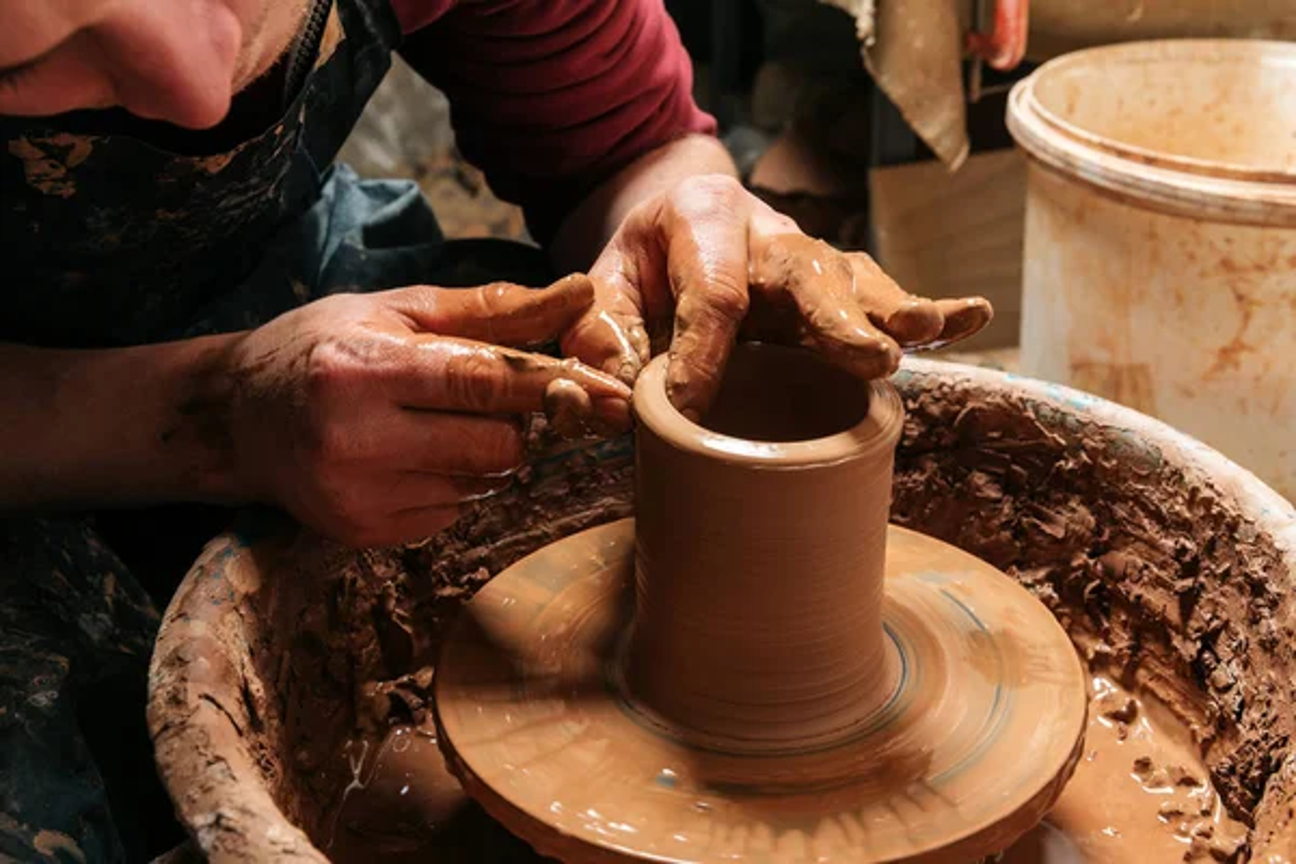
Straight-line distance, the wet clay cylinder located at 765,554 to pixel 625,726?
4.2 inches
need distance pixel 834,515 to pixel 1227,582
9.2 inches
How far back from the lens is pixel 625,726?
40.0 inches
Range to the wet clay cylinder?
38.5 inches
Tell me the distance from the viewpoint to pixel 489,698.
40.7 inches
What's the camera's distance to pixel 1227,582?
43.2 inches
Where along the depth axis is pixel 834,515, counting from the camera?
38.4 inches
